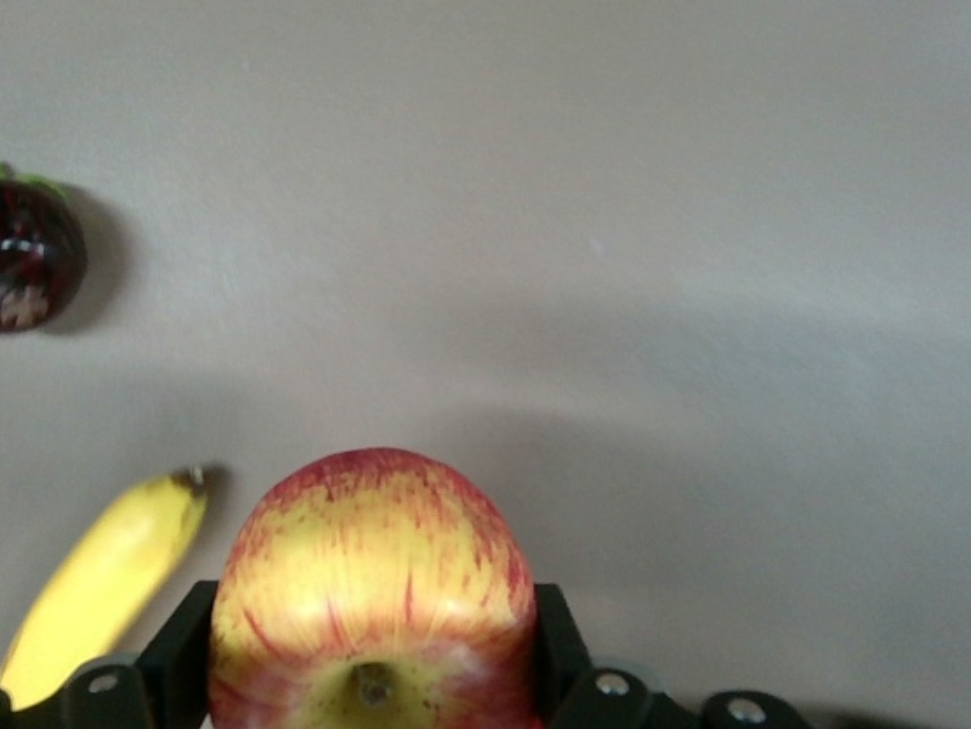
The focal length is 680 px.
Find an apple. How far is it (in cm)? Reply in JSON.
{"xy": [372, 625], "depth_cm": 11.7}
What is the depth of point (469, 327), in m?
0.287
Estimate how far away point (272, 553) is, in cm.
12.5
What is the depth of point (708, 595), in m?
0.302
